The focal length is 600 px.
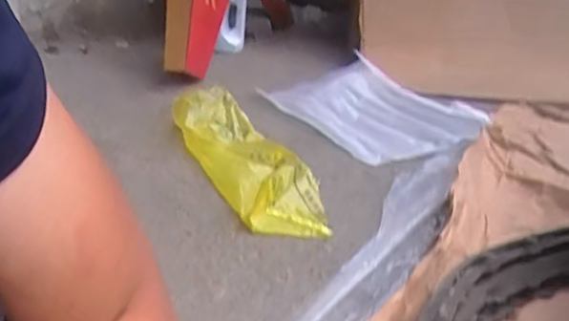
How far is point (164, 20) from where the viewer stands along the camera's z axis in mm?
2149

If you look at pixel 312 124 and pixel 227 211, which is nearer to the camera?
pixel 227 211

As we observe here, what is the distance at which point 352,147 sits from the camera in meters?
1.12

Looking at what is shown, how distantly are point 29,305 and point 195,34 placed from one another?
6.315 ft

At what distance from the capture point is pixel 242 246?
3.009 feet

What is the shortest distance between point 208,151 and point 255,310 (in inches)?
15.55

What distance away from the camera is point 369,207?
0.99 metres

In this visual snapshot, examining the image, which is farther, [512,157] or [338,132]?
[338,132]

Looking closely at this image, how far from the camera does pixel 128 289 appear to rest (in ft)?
0.93

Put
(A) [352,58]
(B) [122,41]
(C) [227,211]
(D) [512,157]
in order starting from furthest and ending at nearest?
1. (B) [122,41]
2. (A) [352,58]
3. (C) [227,211]
4. (D) [512,157]

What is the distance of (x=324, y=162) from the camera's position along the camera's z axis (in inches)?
43.19

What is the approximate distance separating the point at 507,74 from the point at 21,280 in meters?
0.76

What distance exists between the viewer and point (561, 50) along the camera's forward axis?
2.655 feet

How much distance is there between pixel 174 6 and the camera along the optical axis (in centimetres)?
208.0

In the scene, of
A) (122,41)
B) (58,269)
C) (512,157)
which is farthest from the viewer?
(122,41)

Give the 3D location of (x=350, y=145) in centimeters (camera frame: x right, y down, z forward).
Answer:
(12.4, -2.8, 112.5)

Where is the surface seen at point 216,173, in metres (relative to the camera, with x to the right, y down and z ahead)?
(-0.121, 0.023, 1.069)

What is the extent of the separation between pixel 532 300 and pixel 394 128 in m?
0.40

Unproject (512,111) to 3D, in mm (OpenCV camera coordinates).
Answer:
(362, -78, 958)

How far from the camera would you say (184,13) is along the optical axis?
2.11 metres

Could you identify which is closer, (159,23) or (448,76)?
(448,76)

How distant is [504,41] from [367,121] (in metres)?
0.42

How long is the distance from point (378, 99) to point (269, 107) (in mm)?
231
